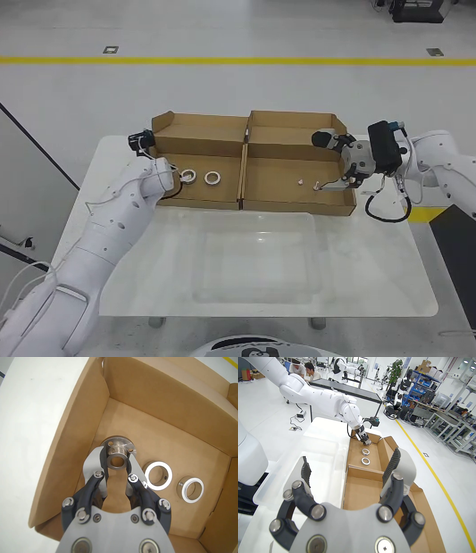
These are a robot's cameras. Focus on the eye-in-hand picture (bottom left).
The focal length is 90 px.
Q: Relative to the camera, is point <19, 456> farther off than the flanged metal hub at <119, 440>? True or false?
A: true
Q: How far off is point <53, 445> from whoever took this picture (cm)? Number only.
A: 8.9
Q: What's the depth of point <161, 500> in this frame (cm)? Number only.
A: 7.4
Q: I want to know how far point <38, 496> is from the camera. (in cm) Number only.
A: 8.8
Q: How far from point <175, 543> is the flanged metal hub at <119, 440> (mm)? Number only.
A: 216
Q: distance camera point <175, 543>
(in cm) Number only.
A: 15.0
